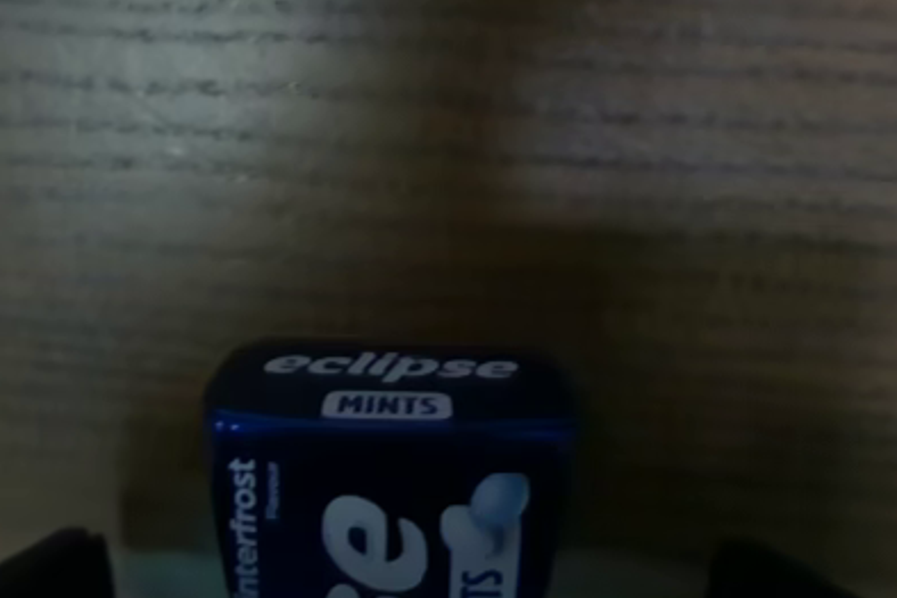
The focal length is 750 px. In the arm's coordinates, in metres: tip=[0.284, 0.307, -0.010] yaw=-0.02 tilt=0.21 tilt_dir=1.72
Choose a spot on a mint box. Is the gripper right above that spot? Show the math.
Mint box: pixel (388, 505)
Where the gripper would land: (419, 535)
Offset right in the picture ~ -0.003 m
Offset up in the picture ~ 0.017 m
Picture right, in the arm's axes = (cos(yaw), sin(yaw)) = (cos(-0.02), sin(-0.02)) = (1.000, -0.020)
Picture up, in the arm's axes = (-sin(yaw), cos(yaw)) = (0.020, 1.000)
Move = offset right * picture right + offset up * picture up = -0.003 * (1.000, -0.020) + 0.017 * (0.020, 1.000) = (-0.003, 0.017) m
Target = tip + move = (0.284, 0.307) + (-0.003, 0.017) = (0.281, 0.324) m
Length of the move = sqrt((-0.003)**2 + 0.017**2) = 0.017 m
Lined up (within 0.02 m)? 0.017 < 0.02, so yes
